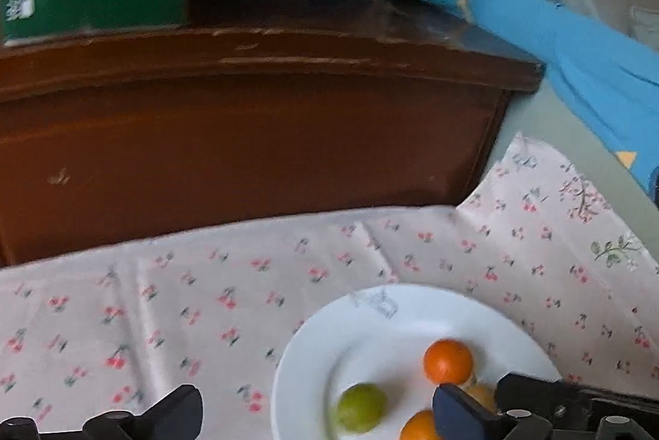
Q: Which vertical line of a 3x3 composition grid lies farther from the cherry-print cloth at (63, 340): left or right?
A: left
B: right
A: B
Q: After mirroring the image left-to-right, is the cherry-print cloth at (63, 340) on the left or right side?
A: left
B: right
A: B
